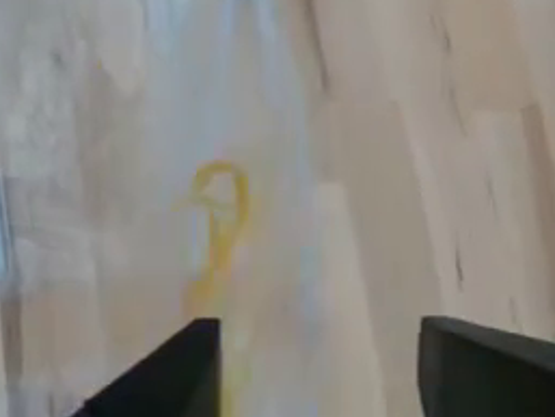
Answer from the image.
Of the spot at pixel (x=141, y=394) and the spot at pixel (x=266, y=11), the one with the larger depth is the spot at pixel (x=266, y=11).
From the spot at pixel (x=141, y=394) to the spot at pixel (x=372, y=197) it is 300 mm.
Looking through the camera, the spot at pixel (x=260, y=199) is about 351 mm away.
The distance from the camera to the spot at pixel (x=206, y=173) comes out to 347 mm.
The straight-line distance between the spot at pixel (x=16, y=37) and the spot at pixel (x=266, y=11) is 130 mm.
